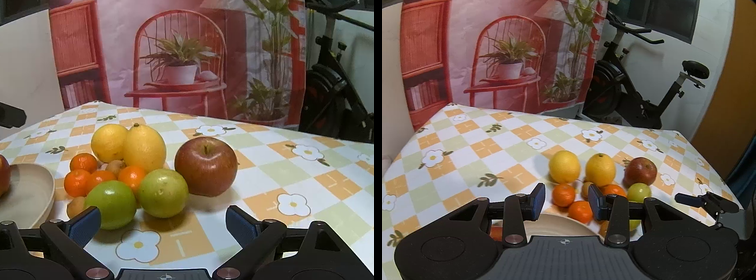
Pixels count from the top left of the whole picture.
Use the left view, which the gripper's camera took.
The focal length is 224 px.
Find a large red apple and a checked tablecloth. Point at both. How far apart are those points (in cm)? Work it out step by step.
Large red apple: at (206, 166), depth ~ 20.5 cm
Checked tablecloth: at (293, 174), depth ~ 25.1 cm
Gap in the image plane ~ 12.6 cm
Depth gap = 25.1 - 20.5 = 4.6 cm
Straight-line distance = sqrt(gap in the image plane**2 + depth gap**2) = sqrt(12.6**2 + 4.6**2) = 13.4 cm
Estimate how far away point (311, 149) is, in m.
0.302
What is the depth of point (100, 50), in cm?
78.8
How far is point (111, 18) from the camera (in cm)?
73.6
